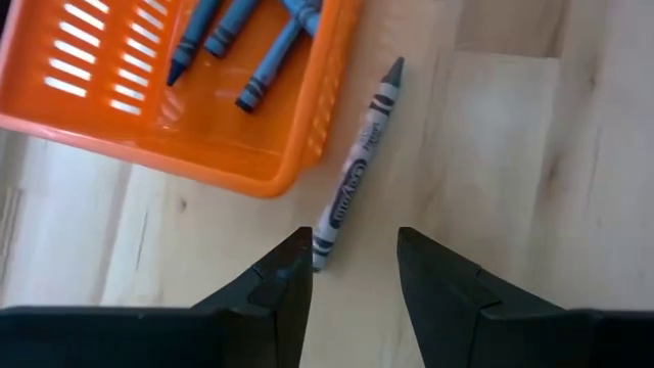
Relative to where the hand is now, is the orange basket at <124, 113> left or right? Left.
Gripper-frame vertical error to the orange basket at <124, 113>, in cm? 3.6cm up.
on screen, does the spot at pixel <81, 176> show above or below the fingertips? Above.
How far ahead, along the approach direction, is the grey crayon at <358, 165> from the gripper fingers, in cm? ~2.8cm.
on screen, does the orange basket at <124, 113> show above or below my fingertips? Above.
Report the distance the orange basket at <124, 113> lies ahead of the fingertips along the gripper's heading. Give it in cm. ~5.0cm.
